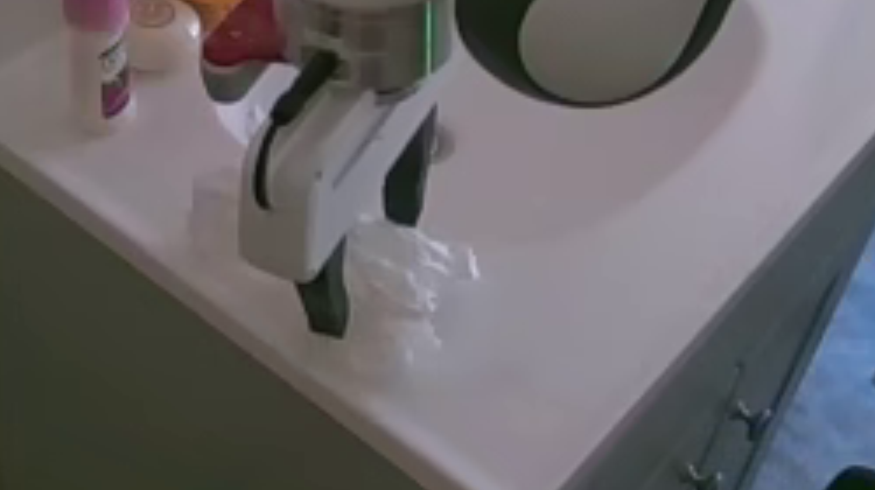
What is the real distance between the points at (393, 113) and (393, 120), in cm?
0.5
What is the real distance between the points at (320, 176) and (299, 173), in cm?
1.2
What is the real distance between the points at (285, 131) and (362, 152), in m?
0.07
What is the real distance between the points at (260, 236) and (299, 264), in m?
0.02
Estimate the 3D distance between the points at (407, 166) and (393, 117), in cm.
9.2
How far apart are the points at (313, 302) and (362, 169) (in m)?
0.10
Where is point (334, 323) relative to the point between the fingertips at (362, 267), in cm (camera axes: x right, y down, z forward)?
-1.2, 2.6, -4.1
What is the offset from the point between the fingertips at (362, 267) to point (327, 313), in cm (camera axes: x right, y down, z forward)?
-1.5, 2.0, -4.7
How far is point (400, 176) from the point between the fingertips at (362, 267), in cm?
5.6
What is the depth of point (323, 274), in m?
0.70
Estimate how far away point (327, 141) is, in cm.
60.8
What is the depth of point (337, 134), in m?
0.62
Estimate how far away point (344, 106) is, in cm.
62.2
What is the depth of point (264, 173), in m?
0.59
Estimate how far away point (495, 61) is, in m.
0.53
